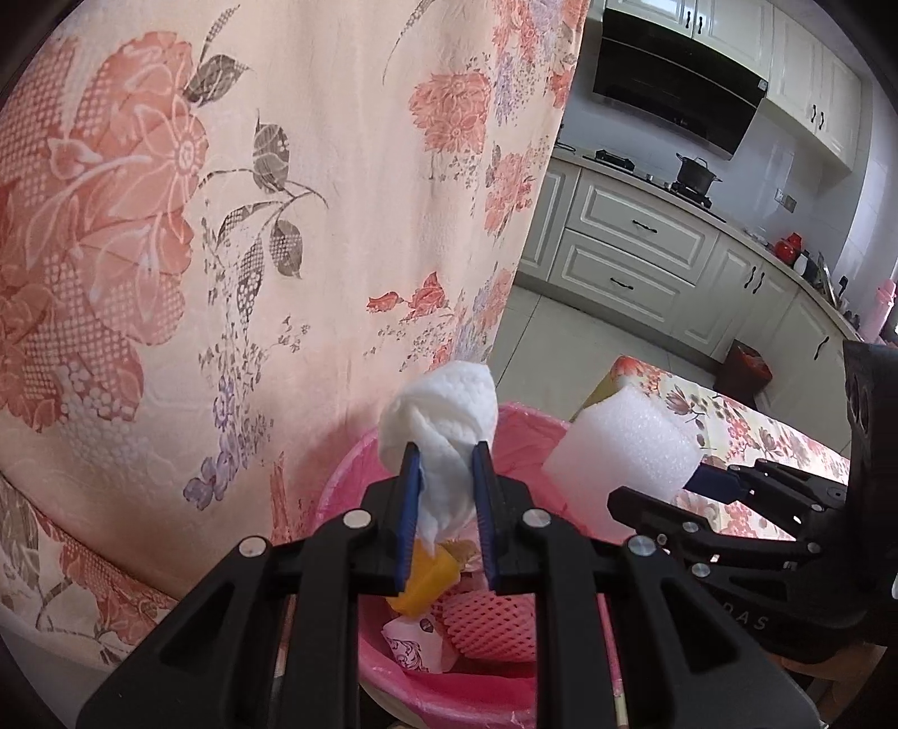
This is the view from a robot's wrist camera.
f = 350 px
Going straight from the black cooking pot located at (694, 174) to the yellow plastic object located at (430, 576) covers 198.7 cm.
